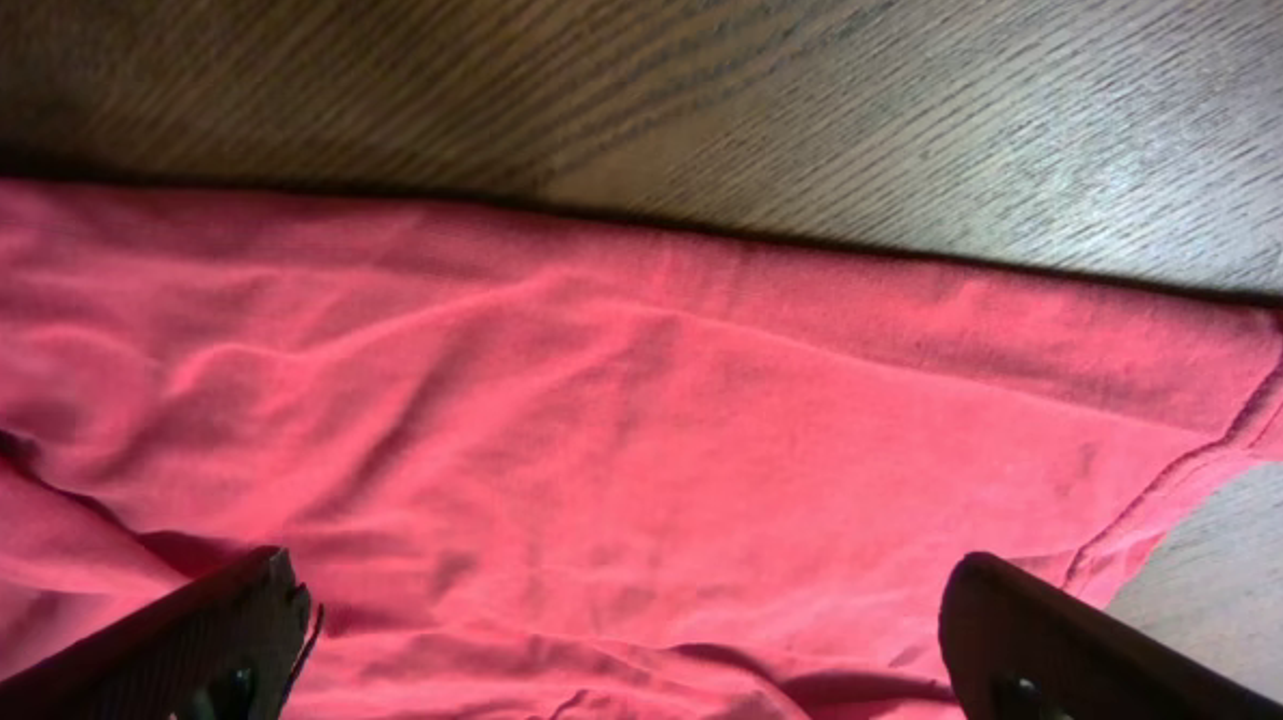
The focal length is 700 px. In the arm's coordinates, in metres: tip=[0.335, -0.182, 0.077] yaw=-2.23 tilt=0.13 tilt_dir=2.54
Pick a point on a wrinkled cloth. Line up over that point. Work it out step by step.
Wrinkled cloth: pixel (630, 458)
Where the gripper would land: (620, 289)
Gap right in the image ≈ 0.003 m
Gap up in the image ≈ -0.053 m
Image right, in the arm's axes = (cos(yaw), sin(yaw)) = (cos(-2.23), sin(-2.23)) = (-0.612, -0.790)
Image up, in the arm's axes = (-sin(yaw), cos(yaw)) = (0.790, -0.612)
Move = gap right × image right + gap up × image up = 0.003 × (-0.612, -0.790) + (-0.053) × (0.790, -0.612) = (-0.044, 0.030) m
New position = tip + move = (0.335, -0.182) + (-0.044, 0.030) = (0.291, -0.152) m
Length of the move = √((-0.044)² + 0.030²) = 0.053 m
Lined up to begin with (within 0.02 m)? 0.053 ≥ 0.02, so no
